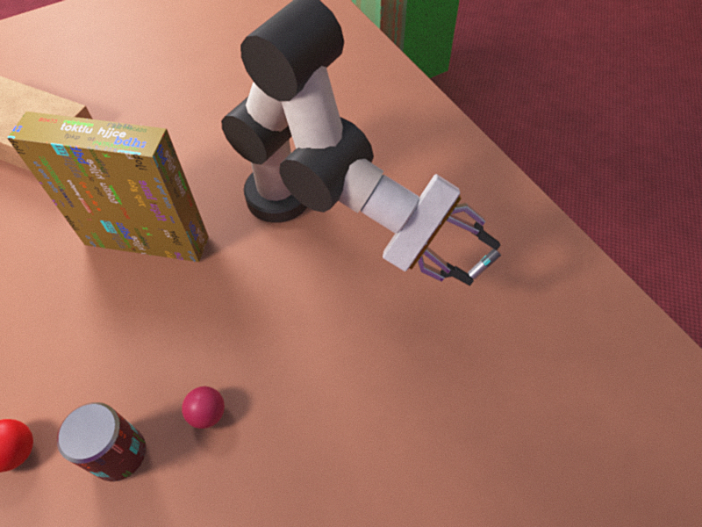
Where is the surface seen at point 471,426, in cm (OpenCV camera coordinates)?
(16.9, 22.8, 78.1)

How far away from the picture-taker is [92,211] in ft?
2.817

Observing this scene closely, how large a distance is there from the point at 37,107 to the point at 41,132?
14.44 inches

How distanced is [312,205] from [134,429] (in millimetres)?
380

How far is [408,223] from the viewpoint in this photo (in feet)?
2.464

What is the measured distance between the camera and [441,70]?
2471 millimetres

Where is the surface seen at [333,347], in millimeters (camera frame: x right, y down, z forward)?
(-26, 127, 848)

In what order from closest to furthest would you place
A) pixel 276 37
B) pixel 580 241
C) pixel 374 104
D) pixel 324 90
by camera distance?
pixel 276 37 < pixel 324 90 < pixel 580 241 < pixel 374 104

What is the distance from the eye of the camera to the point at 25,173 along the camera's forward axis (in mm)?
1046

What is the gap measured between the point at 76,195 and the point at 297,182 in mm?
349

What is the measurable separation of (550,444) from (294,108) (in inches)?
22.21

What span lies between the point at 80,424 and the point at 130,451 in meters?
0.075

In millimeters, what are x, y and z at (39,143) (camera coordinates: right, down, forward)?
(-413, -159, 741)

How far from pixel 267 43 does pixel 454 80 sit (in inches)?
78.15

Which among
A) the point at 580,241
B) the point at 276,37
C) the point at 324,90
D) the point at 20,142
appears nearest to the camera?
the point at 276,37

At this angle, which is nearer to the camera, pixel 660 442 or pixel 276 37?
pixel 276 37

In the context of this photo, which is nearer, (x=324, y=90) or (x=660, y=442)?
(x=324, y=90)

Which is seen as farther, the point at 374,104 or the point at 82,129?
the point at 374,104

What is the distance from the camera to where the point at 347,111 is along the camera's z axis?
1.127 meters

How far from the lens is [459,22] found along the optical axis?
8.820 ft

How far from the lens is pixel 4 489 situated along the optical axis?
74.3cm

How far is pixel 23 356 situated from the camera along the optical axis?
0.846 m

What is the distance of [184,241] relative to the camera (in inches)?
34.80
